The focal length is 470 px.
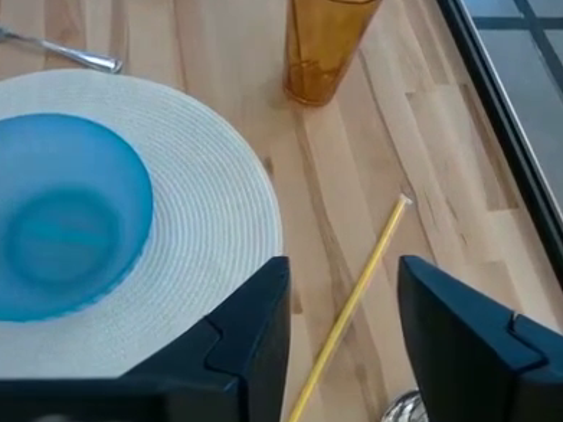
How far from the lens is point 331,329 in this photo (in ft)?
1.40

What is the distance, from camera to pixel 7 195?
0.42m

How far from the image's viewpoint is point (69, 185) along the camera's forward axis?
0.44 metres

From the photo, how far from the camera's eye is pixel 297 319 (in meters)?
0.43

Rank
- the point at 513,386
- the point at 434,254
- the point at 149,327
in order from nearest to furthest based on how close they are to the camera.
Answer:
1. the point at 513,386
2. the point at 149,327
3. the point at 434,254

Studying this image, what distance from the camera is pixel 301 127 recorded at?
50.9 cm

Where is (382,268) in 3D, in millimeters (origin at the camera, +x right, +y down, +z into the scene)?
(99, 56, 455)

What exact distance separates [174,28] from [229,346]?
1.773ft

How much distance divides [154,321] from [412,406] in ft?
0.77

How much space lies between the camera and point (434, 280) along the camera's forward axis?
0.09 metres

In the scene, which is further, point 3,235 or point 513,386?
point 3,235

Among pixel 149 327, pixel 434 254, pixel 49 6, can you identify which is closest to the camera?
pixel 149 327

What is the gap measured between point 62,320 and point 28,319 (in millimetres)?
51

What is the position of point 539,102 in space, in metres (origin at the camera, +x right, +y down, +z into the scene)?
(0.987, -0.413, 1.718)

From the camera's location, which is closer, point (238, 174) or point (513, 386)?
point (513, 386)

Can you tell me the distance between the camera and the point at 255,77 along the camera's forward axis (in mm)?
529

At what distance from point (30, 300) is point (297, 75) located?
30.9cm

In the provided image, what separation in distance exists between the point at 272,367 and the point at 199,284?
356 millimetres

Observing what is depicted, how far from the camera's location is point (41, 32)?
516 millimetres

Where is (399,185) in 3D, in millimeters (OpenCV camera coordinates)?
(127, -28, 496)

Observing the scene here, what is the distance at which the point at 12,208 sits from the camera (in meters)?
0.42

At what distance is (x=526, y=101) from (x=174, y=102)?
1.63 metres

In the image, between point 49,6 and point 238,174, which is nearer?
point 238,174
